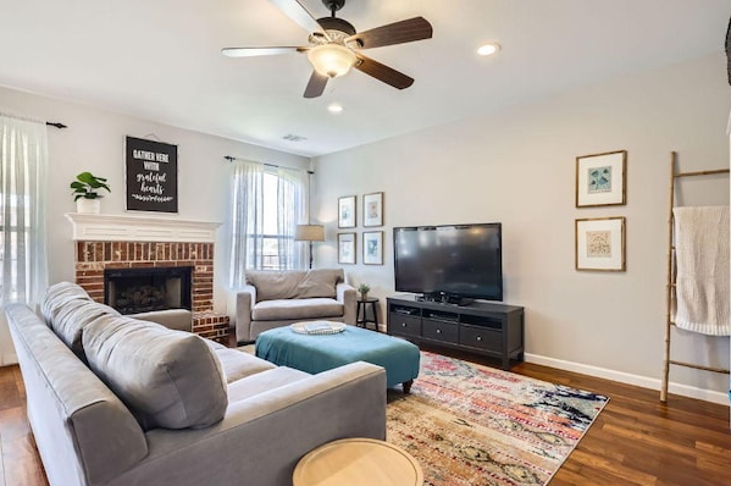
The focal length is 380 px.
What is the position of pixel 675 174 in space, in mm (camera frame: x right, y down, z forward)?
(2378, -527, 2950)

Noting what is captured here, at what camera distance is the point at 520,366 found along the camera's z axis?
11.8 feet

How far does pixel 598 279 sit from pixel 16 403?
464 cm

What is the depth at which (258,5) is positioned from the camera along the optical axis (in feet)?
7.57

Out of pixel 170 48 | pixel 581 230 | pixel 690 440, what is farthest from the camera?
pixel 581 230

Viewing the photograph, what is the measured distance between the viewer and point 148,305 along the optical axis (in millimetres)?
4473

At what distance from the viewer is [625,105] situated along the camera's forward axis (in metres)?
3.22

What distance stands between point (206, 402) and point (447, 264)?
3266 millimetres

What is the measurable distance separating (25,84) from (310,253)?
3736 mm

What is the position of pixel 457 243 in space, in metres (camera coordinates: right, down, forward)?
(0.95, 0.01, 3.99)

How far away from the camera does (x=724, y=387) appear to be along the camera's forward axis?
2760 millimetres

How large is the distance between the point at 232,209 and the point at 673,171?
4.65 meters

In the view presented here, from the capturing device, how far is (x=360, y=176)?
541 cm

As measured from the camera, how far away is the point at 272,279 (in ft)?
16.2

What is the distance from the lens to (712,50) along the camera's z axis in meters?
2.82

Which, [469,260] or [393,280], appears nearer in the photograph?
[469,260]

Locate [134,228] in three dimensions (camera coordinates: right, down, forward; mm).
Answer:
(-2506, -150, 4179)

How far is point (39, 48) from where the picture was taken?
2842 millimetres

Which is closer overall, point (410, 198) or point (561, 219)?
point (561, 219)

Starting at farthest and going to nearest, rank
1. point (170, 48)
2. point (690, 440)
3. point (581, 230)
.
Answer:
point (581, 230) > point (170, 48) > point (690, 440)

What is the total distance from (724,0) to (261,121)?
3.92 meters

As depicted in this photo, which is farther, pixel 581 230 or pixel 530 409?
pixel 581 230

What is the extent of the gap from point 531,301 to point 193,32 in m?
3.61
